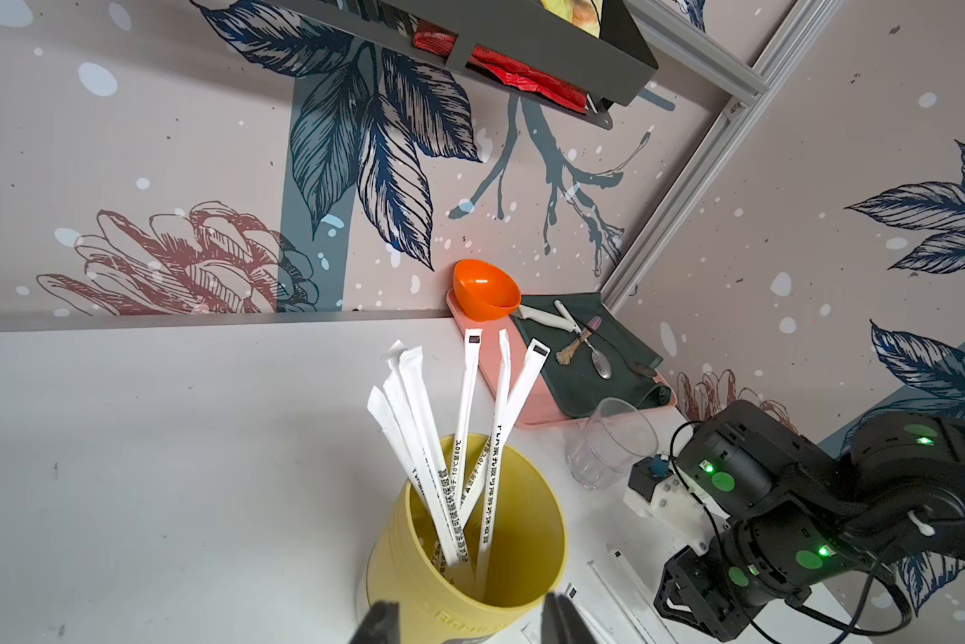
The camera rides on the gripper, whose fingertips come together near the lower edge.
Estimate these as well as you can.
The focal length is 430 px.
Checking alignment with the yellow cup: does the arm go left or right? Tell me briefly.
Left, no doubt.
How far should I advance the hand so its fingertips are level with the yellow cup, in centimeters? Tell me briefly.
Around 10.9 cm to go.
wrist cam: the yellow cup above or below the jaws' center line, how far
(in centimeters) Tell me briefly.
Approximately 16.3 cm down.
